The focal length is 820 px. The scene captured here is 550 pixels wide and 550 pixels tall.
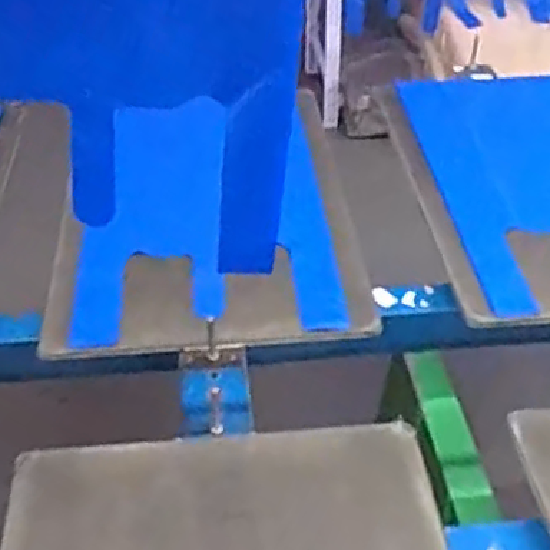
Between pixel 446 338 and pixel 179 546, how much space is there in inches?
20.61

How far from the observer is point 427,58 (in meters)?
2.747

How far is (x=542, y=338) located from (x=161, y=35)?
748 millimetres

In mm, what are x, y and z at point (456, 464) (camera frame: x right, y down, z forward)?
(217, 226, 1015)

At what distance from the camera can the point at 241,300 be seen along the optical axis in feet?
3.271

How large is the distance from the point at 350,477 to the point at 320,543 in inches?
2.82

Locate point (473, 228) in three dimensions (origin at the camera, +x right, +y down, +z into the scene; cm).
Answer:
(27.2, -6.5, 112.9)

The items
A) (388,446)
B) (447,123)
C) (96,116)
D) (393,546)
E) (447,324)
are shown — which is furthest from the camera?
(447,123)

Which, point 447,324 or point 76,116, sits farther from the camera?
point 447,324

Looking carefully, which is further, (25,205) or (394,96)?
(394,96)

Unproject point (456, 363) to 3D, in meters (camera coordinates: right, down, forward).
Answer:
(0.251, 0.120, 1.158)

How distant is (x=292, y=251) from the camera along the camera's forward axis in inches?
43.16

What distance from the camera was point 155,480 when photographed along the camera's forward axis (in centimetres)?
83.0

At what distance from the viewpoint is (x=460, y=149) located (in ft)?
4.194

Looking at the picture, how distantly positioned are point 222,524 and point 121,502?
0.104 meters

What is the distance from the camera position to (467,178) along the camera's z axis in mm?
1218

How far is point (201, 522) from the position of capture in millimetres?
792

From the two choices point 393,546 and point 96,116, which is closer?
point 96,116

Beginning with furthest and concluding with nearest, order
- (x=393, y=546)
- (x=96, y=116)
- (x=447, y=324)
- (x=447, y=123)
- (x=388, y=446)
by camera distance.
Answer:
1. (x=447, y=123)
2. (x=447, y=324)
3. (x=388, y=446)
4. (x=393, y=546)
5. (x=96, y=116)

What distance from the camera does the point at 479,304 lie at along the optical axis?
1.020 metres

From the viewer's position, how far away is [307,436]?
85.6cm

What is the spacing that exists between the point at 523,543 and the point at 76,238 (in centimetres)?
64.9

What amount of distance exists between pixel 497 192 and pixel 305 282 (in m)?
0.335
